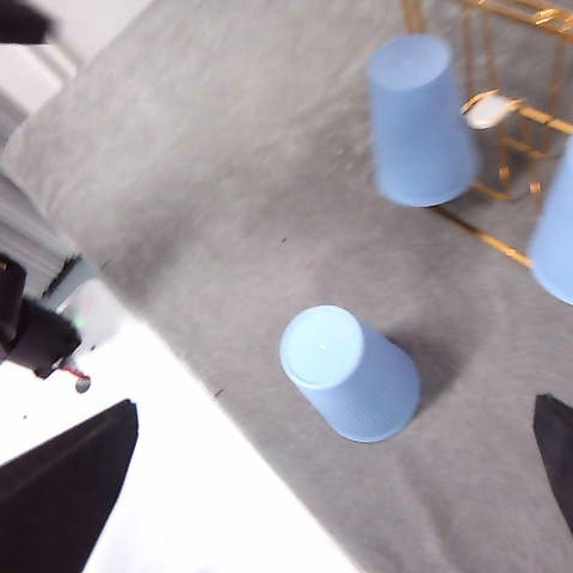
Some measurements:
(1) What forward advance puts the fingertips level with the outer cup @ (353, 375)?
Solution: 0.178 metres
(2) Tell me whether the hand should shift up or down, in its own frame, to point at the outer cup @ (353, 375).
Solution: Down
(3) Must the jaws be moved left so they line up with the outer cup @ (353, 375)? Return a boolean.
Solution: False
